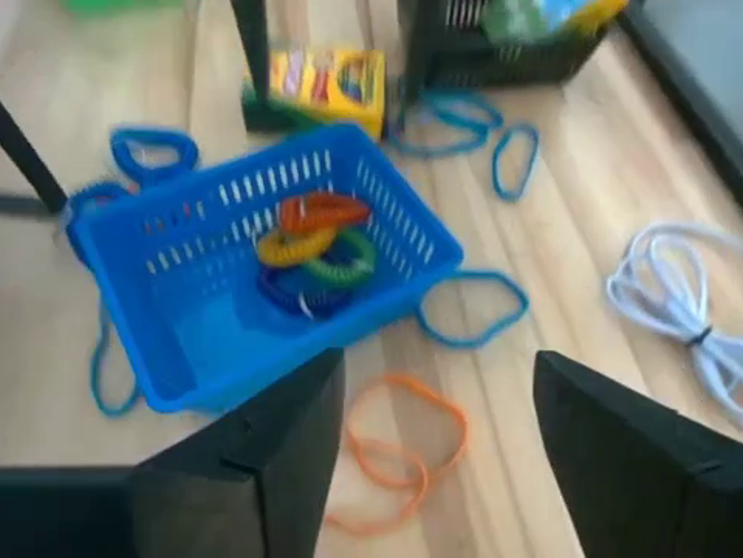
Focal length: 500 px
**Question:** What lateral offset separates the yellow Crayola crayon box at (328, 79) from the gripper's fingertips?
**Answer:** Left: 6.2 cm

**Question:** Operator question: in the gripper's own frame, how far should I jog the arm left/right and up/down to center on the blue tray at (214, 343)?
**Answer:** Left: 10.9 cm and down: 6.8 cm

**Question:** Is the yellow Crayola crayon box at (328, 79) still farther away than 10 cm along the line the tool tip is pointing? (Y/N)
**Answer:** Y

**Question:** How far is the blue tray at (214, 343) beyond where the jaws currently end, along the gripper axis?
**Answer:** 14.1 cm

